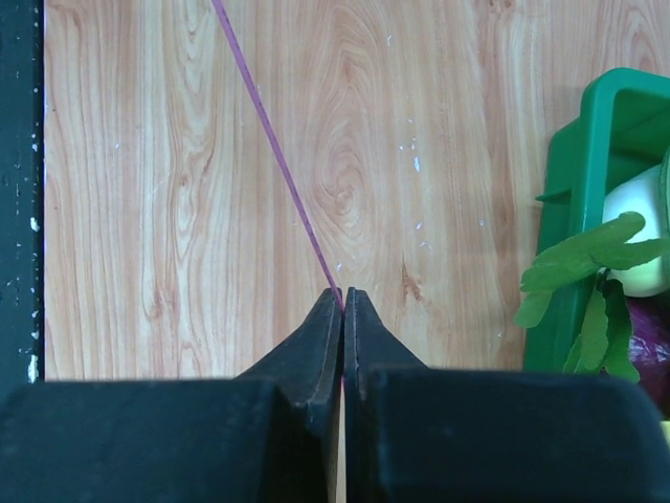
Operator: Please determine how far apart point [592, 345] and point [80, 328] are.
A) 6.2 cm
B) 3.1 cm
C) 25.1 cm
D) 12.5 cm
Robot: C
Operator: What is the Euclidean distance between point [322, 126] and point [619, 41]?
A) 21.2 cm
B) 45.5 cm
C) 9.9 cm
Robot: A
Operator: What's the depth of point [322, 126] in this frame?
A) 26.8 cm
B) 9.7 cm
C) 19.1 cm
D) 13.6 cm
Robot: A
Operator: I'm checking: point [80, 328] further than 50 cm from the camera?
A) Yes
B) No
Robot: B
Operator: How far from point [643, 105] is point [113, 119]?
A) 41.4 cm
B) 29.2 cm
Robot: B
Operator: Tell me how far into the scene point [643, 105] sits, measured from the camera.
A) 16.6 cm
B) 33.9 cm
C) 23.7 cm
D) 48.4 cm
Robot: C
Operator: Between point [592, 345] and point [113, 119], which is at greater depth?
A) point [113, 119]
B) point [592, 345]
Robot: A
